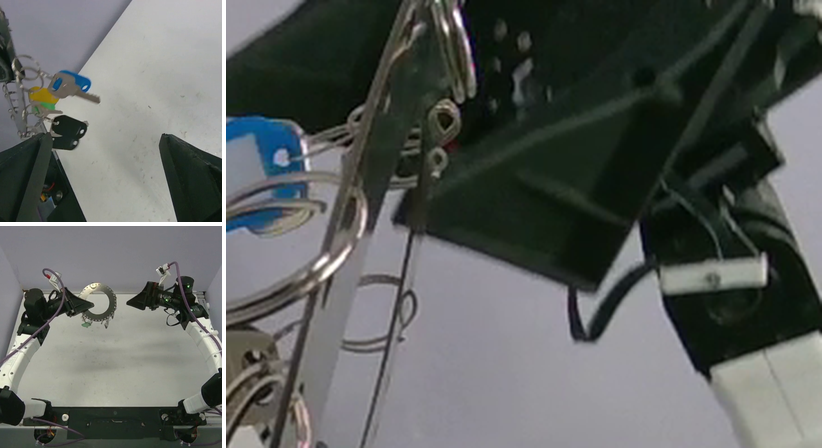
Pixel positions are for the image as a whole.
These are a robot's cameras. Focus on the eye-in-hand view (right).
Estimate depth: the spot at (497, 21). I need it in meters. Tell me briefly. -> That's 0.356 m.
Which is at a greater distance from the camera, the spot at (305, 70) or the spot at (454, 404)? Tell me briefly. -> The spot at (454, 404) is the more distant one.
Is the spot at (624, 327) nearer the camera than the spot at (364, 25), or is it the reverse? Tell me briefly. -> Pretty sure it's the spot at (364, 25).
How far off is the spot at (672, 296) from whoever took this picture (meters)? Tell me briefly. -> Somewhere near 0.424 m.
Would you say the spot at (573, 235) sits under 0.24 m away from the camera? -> no
